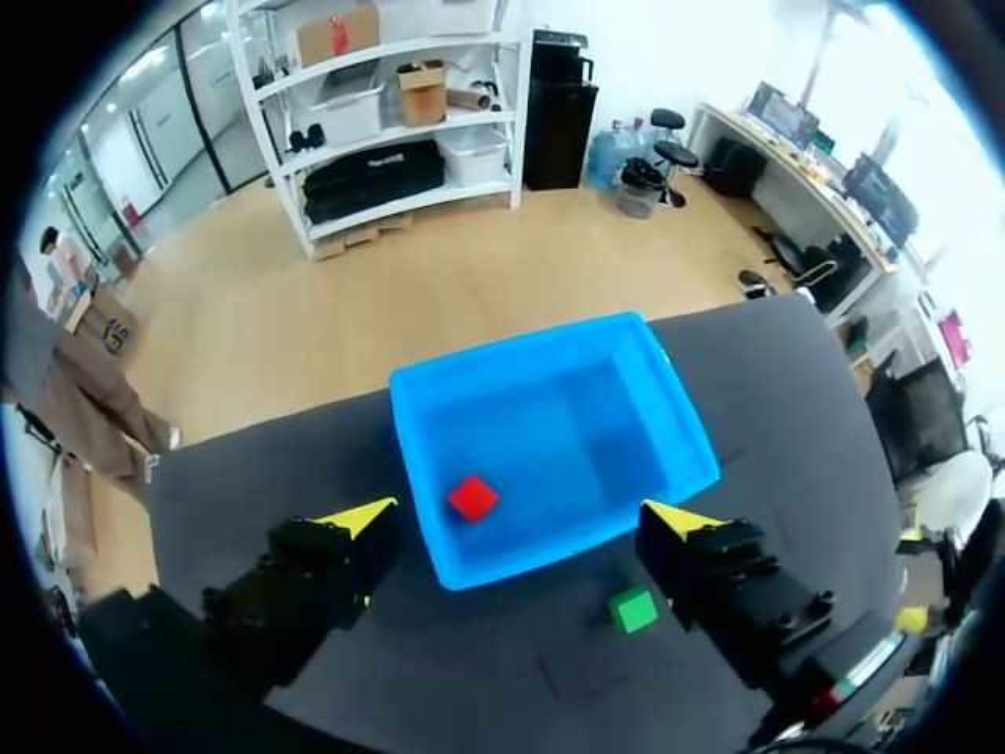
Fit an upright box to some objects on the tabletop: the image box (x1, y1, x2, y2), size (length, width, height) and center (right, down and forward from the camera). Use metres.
- green cube: [608, 586, 658, 633]; [0.039, 0.034, 0.029]; [0.106, 0.197, 0.215] m

